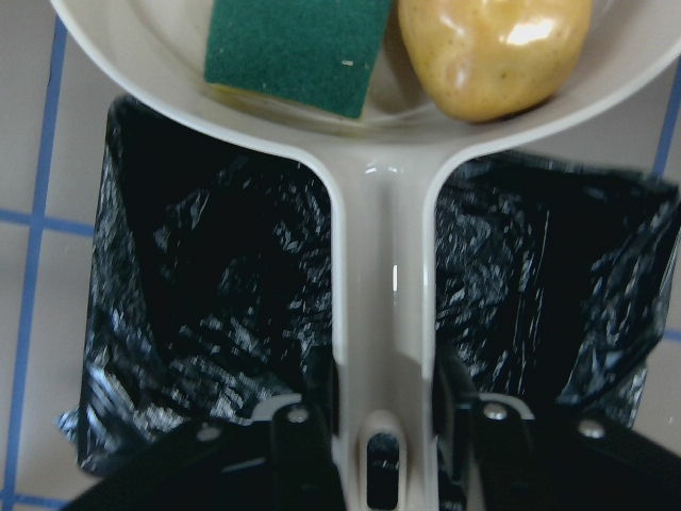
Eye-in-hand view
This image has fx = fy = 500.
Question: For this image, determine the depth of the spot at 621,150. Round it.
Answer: Approx. 40 cm

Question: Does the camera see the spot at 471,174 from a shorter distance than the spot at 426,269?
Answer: No

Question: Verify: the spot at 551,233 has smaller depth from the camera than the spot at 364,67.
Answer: No

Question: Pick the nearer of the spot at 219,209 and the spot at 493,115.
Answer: The spot at 493,115

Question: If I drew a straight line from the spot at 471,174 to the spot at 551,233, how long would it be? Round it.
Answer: Approx. 6 cm

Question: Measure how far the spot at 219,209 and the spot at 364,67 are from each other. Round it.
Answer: Approx. 13 cm

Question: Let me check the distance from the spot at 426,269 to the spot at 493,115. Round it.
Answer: Approx. 7 cm

